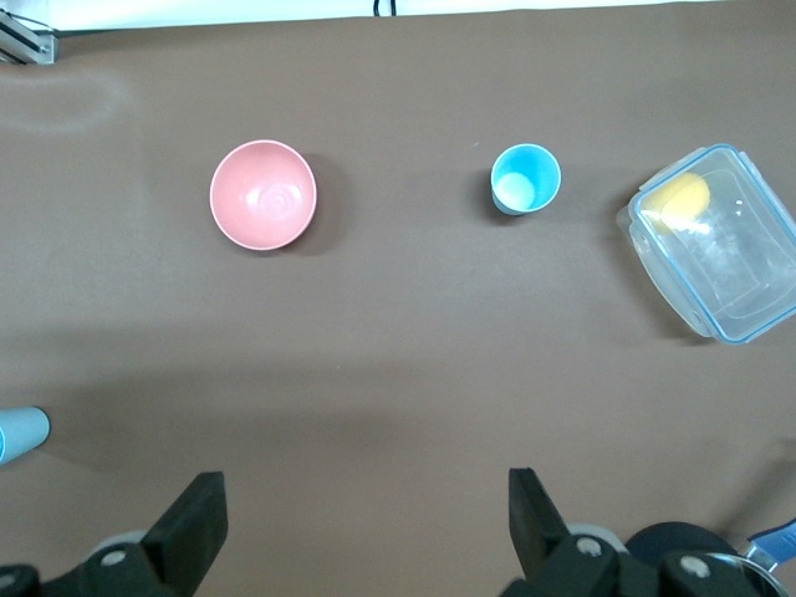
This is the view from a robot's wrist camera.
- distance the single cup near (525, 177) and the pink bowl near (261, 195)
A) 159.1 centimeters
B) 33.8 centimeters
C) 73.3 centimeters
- B
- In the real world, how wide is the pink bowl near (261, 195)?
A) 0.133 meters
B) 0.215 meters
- A
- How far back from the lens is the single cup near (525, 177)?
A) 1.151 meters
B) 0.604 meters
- B
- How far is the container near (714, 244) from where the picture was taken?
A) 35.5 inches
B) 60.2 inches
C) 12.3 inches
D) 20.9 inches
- D
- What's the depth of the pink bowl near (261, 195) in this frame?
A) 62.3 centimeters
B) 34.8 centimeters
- A
